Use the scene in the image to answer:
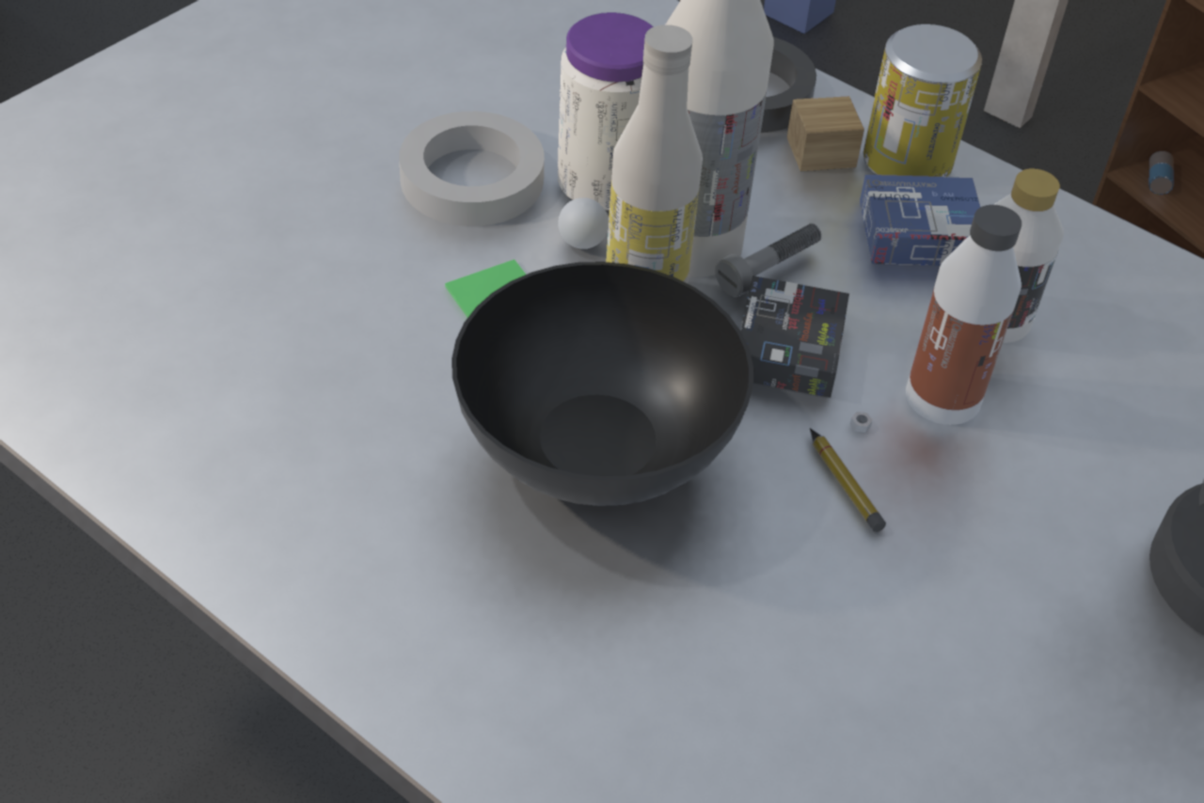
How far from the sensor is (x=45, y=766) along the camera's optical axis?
1.715 meters

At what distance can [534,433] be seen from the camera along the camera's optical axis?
1037 mm

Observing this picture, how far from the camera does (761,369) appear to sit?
107.3 cm

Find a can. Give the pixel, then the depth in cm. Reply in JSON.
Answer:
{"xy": [921, 102], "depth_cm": 117.5}

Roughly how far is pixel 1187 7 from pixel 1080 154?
0.489 meters

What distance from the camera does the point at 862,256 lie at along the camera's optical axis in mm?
1182

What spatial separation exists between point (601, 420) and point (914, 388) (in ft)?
0.718

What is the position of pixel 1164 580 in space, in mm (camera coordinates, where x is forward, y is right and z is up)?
(965, 353, -112)

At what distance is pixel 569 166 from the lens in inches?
46.55

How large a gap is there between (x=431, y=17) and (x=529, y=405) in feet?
1.583

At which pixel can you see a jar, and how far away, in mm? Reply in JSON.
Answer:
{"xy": [597, 100], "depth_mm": 1122}

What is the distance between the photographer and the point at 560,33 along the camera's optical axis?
136.4 cm

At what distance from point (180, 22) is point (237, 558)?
0.596 meters

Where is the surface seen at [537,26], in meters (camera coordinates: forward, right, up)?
(1.369, -0.057, 0.334)

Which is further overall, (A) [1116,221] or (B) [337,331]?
(A) [1116,221]

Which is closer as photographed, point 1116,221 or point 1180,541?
point 1180,541

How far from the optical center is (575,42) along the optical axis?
3.672 ft

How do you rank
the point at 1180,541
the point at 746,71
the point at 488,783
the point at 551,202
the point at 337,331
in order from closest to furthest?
the point at 488,783 < the point at 1180,541 < the point at 746,71 < the point at 337,331 < the point at 551,202

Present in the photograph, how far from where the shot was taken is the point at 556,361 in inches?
42.03
